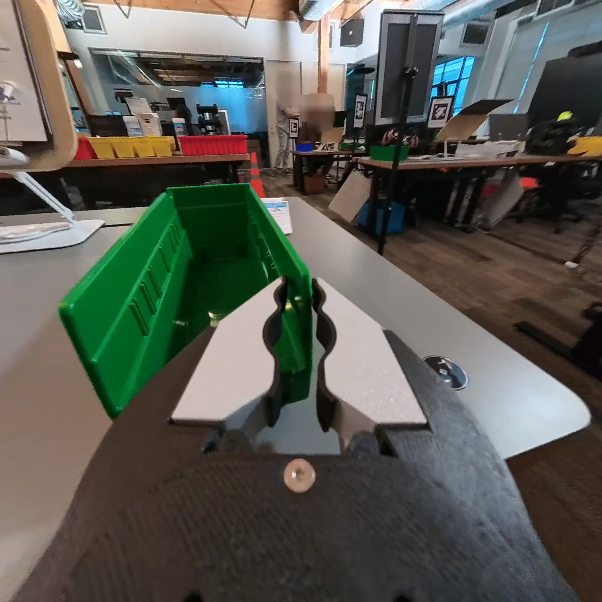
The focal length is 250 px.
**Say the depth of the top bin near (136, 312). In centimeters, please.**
The top bin near (136, 312) sits about 14.7 cm away.

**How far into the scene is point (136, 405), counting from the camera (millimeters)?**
Estimated at 67 mm.

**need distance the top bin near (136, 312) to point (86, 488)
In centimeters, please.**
approx 11.4 cm

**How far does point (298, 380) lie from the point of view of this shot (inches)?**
It's roughly 5.6 in from the lens.

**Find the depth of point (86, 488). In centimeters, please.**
That's 5.1 cm.

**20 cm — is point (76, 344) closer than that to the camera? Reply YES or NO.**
YES.

